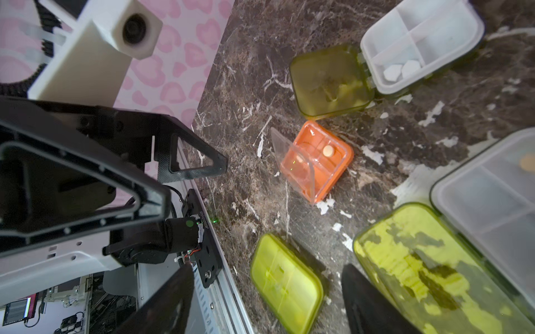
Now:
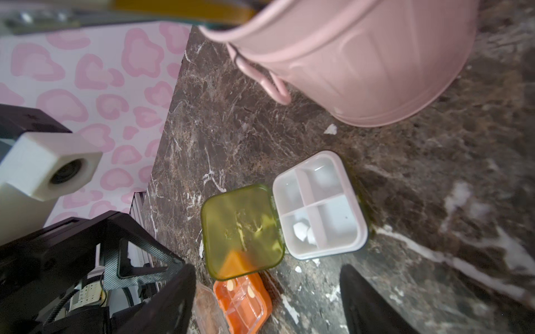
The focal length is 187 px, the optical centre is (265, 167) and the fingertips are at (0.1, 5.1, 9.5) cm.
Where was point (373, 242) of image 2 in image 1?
[483, 49]
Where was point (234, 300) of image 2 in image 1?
[305, 169]
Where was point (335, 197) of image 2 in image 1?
[439, 21]
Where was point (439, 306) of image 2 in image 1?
out of view
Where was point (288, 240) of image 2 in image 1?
[379, 82]
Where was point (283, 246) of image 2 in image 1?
[372, 90]
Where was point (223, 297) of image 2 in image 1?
[294, 169]
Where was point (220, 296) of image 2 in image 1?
[292, 168]
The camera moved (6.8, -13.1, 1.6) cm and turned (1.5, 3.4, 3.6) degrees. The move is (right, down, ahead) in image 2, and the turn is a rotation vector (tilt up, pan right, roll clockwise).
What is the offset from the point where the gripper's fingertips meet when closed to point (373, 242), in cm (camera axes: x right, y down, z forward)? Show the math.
In image 1: (483, 49)
Lens distortion: small
Without the rotation = (483, 49) rotated by (-1.5, -3.4, -3.6) degrees = (448, 51)
Parallax in y = 51 - 242 = -191 px
Pixels from centre = 51 - 167 = -116 px
Depth = (focal length * move down - pixels from centre * move ahead) / parallax = (187 * (-13.1) - (-116) * 1.6) / (-191) = (-2449.7 - (-185.6)) / (-191) = -2264.1 / (-191) = 11.9 cm
Right of the camera ~ 6.9 cm
Down from the camera ~ 4.4 cm
From the fingertips = (right, down, depth) - fingertips = (6.9, 4.4, 11.9) - (0.1, 5.1, 9.5) = (6.8, -0.7, 2.4) cm
Between the fingers? no
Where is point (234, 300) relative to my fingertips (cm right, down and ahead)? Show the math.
In image 1: (305, 169)
Lens distortion: small
Without the rotation = (305, 169) rotated by (-1.5, -3.4, -3.6) degrees = (294, 172)
Parallax in y = 172 - 300 = -128 px
Pixels from centre = 172 - 167 = 5 px
Depth = (focal length * move down - pixels from centre * move ahead) / parallax = (187 * (-13.1) - 5 * 1.6) / (-128) = (-2449.7 - 8) / (-128) = -2457.7 / (-128) = 19.2 cm
Right of the camera ~ -3.1 cm
Down from the camera ~ 12.7 cm
From the fingertips = (right, down, depth) - fingertips = (-3.1, 12.7, 19.2) - (0.1, 5.1, 9.5) = (-3.2, 7.6, 9.7) cm
Between the fingers? no
